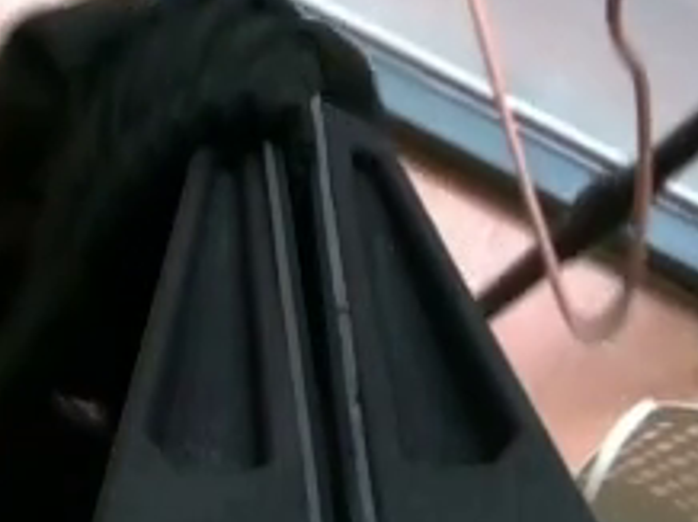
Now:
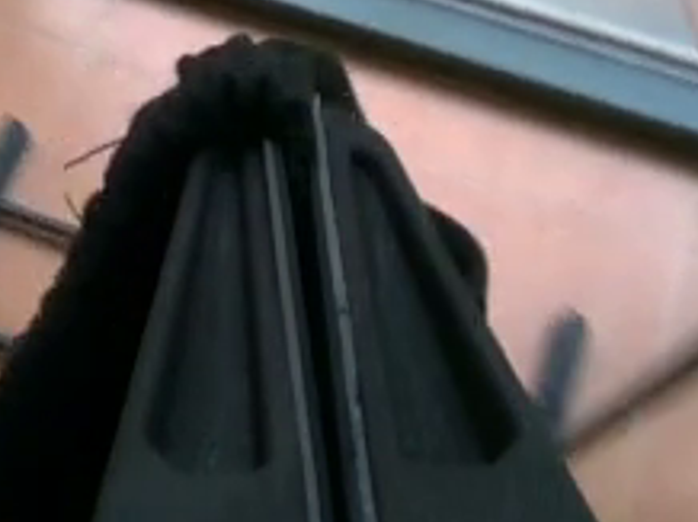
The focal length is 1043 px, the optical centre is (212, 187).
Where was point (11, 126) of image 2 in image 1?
out of view
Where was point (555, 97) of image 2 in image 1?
[383, 120]
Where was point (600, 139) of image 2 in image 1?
[417, 164]
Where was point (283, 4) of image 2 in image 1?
out of view
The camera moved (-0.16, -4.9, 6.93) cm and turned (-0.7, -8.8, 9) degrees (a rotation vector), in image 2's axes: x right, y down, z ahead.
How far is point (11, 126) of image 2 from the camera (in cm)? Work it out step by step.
In image 1: out of view, so can't triangulate
Estimated depth ~ 135.7 cm
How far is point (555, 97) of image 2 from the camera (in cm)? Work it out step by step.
In image 1: (383, 120)
Lens distortion: small
Corrected for the turn = (383, 120) rotated by (0.7, 8.8, -9) degrees = (538, 65)
Parallax in y = 65 - 97 = -32 px
Pixels from centre = 65 - 187 = -122 px
Depth = (focal length * move down - pixels from centre * move ahead) / parallax = (1043 * (-4.9) - (-122) * 6.93) / (-32) = (-5110.7 - (-845.46)) / (-32) = -4265.24 / (-32) = 133.3 cm
